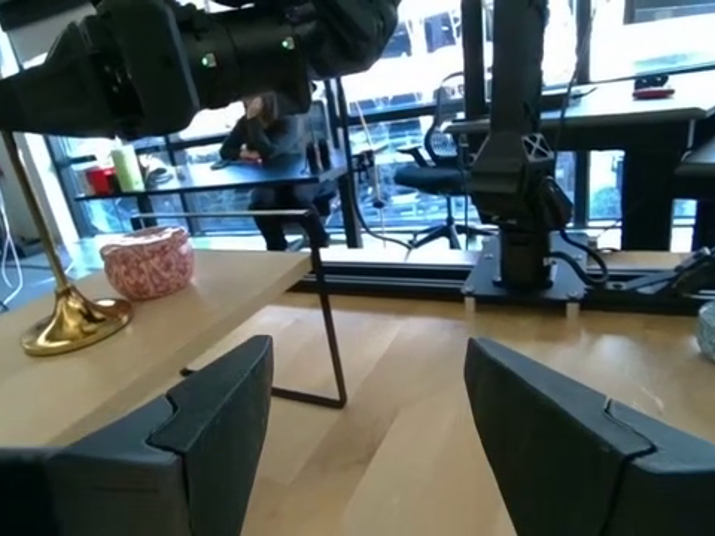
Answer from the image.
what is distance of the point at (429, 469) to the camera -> 353 millimetres, roughly.
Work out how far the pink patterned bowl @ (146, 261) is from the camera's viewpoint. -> About 324 millimetres from the camera.
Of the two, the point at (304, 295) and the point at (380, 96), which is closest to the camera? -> That's the point at (304, 295).
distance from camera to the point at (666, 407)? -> 385 millimetres from the camera.
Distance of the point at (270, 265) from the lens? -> About 369 millimetres from the camera.
